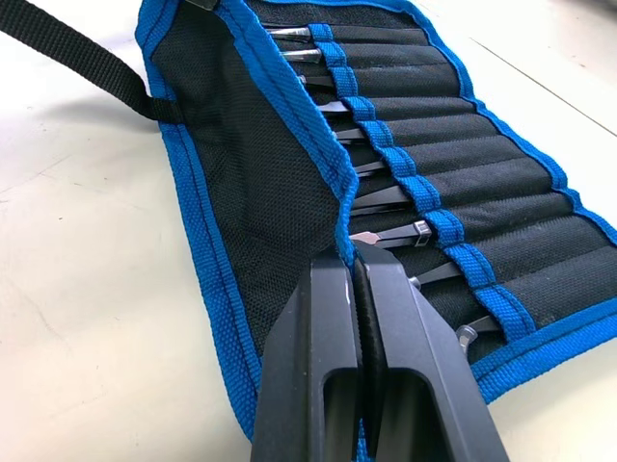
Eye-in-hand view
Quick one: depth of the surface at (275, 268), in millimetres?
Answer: 120 mm
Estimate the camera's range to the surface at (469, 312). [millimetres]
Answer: 124 mm
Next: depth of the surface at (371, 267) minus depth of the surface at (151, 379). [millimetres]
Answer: -29 mm
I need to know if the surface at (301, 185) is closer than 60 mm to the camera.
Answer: nope
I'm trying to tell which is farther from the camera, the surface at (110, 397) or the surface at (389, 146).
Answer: the surface at (389, 146)
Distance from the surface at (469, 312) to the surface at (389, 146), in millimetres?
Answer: 83 mm
